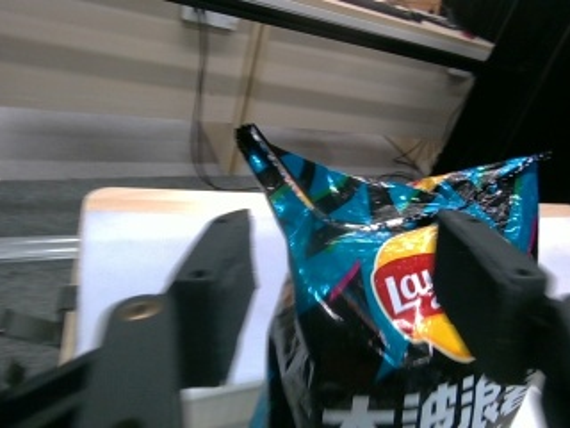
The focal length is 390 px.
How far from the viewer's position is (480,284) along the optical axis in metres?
0.079

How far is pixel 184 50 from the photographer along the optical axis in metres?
1.251

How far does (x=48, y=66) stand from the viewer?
3.770 ft

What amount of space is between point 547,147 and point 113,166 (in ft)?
5.443

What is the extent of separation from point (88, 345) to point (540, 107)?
63.14 inches

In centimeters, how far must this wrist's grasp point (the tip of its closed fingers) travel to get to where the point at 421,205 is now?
5.9

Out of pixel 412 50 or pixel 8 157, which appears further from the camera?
pixel 8 157

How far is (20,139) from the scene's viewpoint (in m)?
1.475

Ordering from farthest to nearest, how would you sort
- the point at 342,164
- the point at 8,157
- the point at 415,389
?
the point at 342,164 > the point at 8,157 > the point at 415,389

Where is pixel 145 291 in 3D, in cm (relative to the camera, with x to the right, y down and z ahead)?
(-9.9, 5.5, 28.1)

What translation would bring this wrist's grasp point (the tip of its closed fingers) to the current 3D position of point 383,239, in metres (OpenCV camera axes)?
(0.015, 0.001, 0.009)

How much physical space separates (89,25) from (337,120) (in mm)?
978

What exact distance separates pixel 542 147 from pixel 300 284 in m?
1.682

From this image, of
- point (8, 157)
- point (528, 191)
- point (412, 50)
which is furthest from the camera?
point (8, 157)

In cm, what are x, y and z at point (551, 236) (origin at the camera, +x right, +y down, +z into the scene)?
(37.4, 3.1, 51.9)

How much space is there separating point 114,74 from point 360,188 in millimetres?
1275

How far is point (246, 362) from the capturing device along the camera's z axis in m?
0.253

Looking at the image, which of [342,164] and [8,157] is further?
[342,164]

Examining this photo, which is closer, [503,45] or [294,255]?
[294,255]

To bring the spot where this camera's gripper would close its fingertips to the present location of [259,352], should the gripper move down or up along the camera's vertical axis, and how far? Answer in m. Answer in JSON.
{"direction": "down", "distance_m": 0.086}

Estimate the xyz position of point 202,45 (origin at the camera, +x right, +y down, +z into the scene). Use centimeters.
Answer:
(-26.6, -54.3, 126.1)

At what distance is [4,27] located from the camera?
105.8cm

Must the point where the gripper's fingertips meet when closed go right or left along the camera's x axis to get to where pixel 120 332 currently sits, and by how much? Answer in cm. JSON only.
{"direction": "left", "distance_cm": 4.4}

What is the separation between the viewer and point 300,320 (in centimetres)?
11.3

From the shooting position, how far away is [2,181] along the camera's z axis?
4.286ft

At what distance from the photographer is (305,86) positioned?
1.521 meters

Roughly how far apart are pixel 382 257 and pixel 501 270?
0.141 feet
